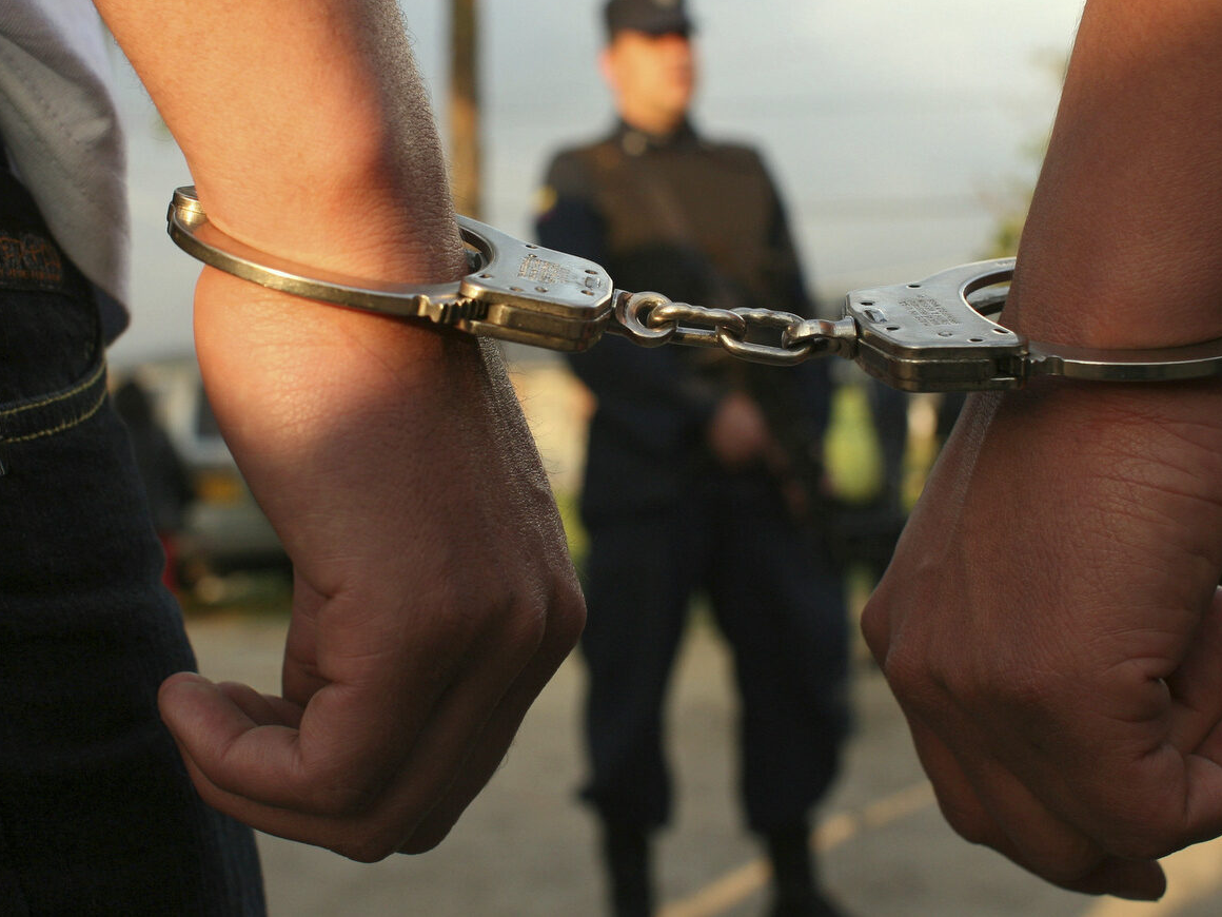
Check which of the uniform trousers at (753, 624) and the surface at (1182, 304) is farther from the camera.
the uniform trousers at (753, 624)
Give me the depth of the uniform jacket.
around 11 feet
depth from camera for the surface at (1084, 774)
around 4 feet
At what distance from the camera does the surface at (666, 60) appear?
around 11 feet
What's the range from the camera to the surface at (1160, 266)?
around 4 feet
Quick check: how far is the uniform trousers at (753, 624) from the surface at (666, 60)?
around 4 feet
